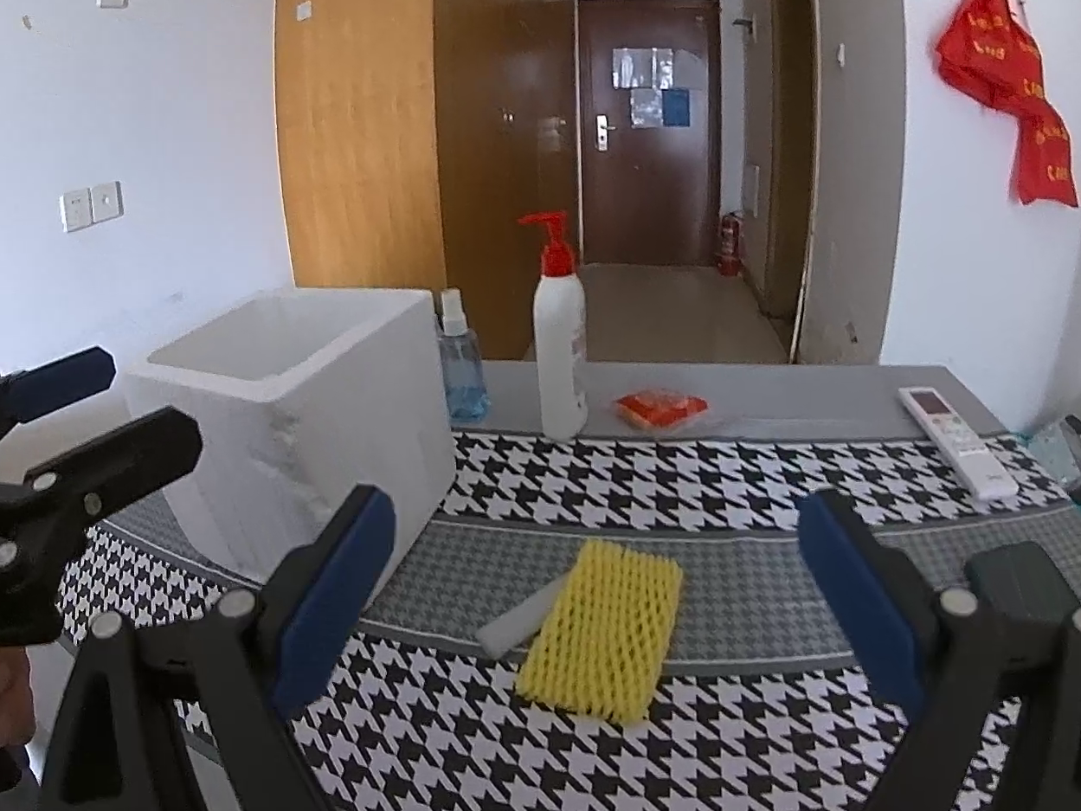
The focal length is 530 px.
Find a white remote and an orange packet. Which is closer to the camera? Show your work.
White remote: pixel (955, 443), depth: about 39.6 cm
Orange packet: pixel (662, 408), depth: about 47.9 cm
Depths: 39.6 < 47.9
Closer: white remote
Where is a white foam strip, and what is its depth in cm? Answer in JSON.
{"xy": [519, 618], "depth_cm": 27.8}
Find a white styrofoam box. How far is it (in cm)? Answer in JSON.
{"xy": [292, 413], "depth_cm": 22.5}
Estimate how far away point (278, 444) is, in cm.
22.3
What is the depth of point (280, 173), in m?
1.459
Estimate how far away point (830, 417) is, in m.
0.494
